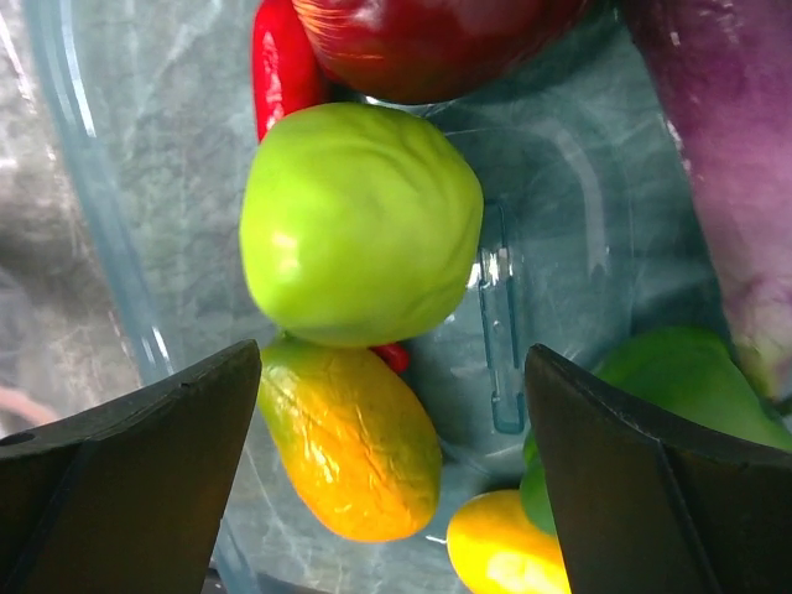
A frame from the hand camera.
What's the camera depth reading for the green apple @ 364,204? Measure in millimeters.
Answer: 125
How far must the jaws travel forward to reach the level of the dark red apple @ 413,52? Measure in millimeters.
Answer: 45
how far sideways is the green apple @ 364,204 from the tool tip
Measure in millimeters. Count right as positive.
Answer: -5
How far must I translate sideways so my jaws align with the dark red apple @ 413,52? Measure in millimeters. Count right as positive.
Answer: +7
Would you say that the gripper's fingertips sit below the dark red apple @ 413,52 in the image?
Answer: yes
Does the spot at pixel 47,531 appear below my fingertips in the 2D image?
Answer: yes
